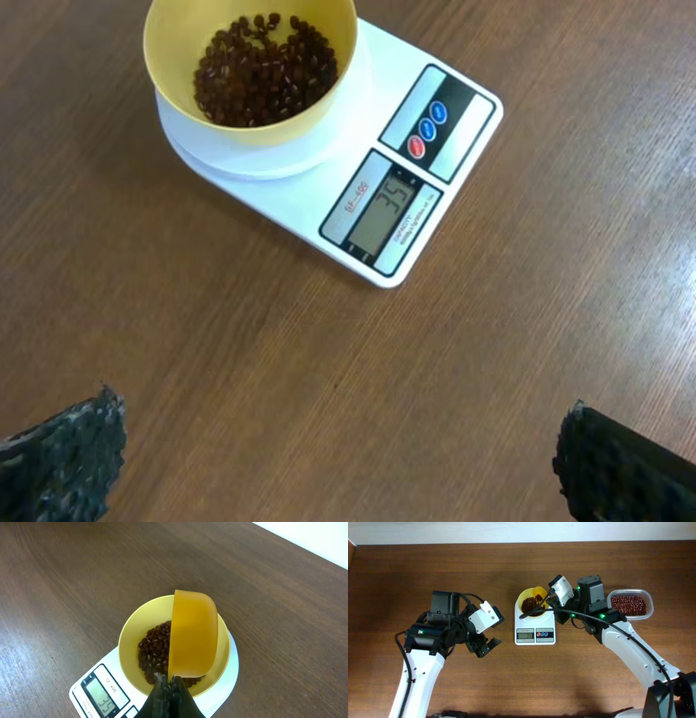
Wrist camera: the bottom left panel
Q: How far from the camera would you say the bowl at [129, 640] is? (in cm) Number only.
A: 20.7
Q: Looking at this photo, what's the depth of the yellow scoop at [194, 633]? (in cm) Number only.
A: 10.7
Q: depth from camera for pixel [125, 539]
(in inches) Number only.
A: 15.9
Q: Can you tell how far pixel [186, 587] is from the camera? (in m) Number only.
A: 0.328
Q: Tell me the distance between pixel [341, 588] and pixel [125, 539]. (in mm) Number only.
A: 434
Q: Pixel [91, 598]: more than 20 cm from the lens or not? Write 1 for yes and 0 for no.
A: 1
